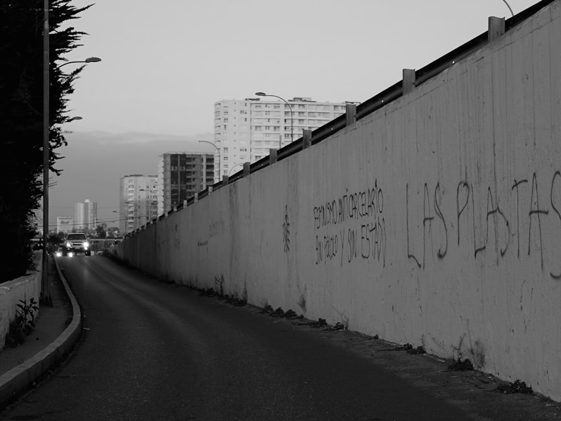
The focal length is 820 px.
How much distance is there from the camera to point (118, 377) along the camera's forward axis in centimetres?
1005

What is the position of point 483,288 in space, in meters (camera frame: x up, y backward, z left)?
(-0.88, -9.37, -2.31)

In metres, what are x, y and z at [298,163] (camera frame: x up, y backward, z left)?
(1.06, -18.52, -0.41)

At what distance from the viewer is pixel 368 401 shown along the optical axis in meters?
8.19

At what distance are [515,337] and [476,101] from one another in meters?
2.80

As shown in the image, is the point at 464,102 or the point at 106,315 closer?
the point at 464,102

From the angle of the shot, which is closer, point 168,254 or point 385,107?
point 385,107

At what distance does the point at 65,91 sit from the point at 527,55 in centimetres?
2612

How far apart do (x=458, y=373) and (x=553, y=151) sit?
10.2ft

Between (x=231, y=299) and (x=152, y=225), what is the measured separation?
1102 inches

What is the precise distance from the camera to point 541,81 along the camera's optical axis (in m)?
7.97

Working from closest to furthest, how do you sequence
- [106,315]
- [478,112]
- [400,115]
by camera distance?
1. [478,112]
2. [400,115]
3. [106,315]

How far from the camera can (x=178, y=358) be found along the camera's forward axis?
38.8 feet

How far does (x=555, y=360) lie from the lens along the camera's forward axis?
7.60 m

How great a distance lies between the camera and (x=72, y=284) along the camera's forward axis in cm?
3559

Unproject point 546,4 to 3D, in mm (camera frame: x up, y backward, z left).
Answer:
(2102, -8392, -2712)

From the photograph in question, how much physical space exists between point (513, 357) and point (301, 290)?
9.68 metres

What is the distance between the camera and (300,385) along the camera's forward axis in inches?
363

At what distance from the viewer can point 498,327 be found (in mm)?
8962

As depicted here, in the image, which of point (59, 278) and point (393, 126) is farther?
point (59, 278)

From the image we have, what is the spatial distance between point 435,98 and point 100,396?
5.72m

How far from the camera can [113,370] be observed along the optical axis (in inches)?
423

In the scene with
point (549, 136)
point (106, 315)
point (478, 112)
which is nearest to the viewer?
point (549, 136)
